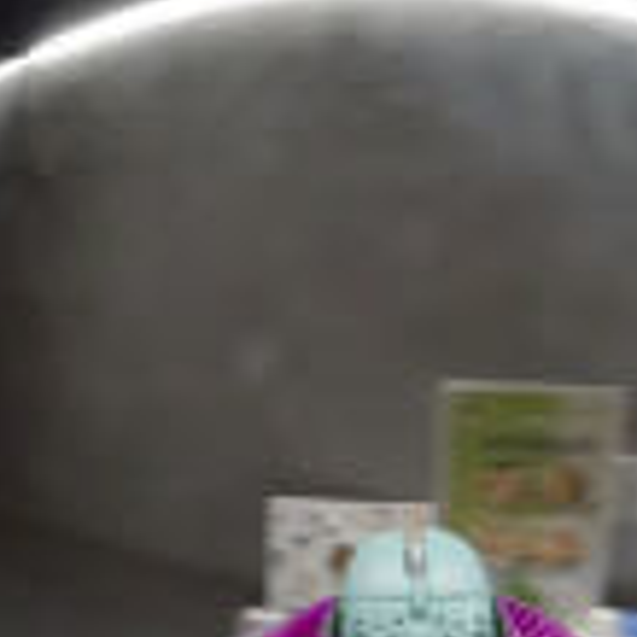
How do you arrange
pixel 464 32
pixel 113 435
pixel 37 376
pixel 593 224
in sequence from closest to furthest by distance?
pixel 593 224, pixel 464 32, pixel 113 435, pixel 37 376

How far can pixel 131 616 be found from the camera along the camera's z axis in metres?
0.543

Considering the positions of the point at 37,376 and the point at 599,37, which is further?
the point at 37,376

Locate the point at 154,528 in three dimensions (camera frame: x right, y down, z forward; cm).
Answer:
(-26.9, 31.5, 72.9)

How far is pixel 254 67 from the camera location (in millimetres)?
740

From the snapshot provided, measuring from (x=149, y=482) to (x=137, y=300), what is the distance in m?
0.276

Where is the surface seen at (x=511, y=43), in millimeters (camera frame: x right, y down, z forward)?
(260, -424, 643)

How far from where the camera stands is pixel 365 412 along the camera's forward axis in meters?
0.656

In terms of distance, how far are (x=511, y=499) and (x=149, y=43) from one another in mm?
952

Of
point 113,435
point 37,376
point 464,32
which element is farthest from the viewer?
point 37,376

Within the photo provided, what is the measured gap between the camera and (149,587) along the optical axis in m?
0.625

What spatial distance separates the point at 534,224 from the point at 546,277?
7.2cm

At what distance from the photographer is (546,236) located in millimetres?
613

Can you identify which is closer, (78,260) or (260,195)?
(260,195)

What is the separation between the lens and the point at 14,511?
820 mm

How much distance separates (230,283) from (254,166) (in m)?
0.173

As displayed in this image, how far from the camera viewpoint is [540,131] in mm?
624

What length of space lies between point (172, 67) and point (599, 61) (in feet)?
2.226

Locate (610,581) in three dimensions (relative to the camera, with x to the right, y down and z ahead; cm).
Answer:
(39.8, 35.5, 55.3)

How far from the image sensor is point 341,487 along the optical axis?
0.658m

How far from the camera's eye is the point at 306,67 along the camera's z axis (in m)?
0.717

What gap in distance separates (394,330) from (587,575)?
0.398 m
